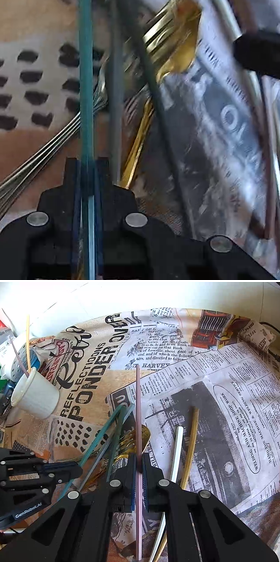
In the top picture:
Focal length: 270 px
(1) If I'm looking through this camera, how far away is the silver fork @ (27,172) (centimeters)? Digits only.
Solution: 12.5
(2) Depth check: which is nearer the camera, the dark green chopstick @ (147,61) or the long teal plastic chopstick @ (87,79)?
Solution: long teal plastic chopstick
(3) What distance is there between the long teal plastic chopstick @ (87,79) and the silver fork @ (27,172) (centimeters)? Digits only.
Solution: 5.4
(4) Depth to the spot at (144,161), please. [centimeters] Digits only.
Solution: 14.8
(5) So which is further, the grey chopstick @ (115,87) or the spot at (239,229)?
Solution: spot at (239,229)
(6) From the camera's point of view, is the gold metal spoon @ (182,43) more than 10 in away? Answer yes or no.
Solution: no
